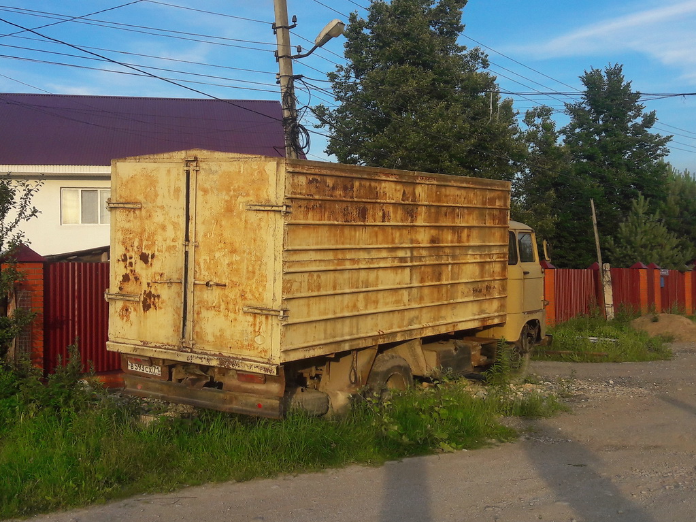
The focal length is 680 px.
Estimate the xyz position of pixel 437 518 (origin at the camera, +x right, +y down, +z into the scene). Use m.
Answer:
(0.64, 1.85, 4.86)

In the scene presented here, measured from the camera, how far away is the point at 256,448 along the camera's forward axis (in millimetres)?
6068

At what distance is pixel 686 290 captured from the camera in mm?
24868

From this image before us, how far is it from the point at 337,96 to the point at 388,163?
255 centimetres

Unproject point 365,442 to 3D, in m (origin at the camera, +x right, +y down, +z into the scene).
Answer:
(0.17, 1.74, 6.49)

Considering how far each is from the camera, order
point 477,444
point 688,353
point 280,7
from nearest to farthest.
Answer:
point 477,444 < point 280,7 < point 688,353

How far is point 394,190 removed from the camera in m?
7.52

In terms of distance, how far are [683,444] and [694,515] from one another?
2287 mm

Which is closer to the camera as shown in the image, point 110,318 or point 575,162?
point 110,318

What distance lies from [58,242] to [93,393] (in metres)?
10.9

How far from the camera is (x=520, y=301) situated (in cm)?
1031

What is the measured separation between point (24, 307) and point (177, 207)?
2632 mm

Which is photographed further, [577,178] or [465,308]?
[577,178]

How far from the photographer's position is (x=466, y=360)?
952 cm

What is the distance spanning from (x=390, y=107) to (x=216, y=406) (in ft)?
47.5

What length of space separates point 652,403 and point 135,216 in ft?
22.9

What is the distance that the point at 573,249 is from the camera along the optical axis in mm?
31349

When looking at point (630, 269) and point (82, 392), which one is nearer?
point (82, 392)

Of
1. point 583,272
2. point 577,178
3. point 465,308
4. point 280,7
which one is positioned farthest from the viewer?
point 577,178

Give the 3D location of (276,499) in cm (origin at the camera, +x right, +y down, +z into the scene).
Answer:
(-55, 184, 524)

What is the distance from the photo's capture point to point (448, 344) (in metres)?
9.24

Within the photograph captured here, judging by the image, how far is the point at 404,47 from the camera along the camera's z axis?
19913 mm

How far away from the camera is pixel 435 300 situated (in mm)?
8283
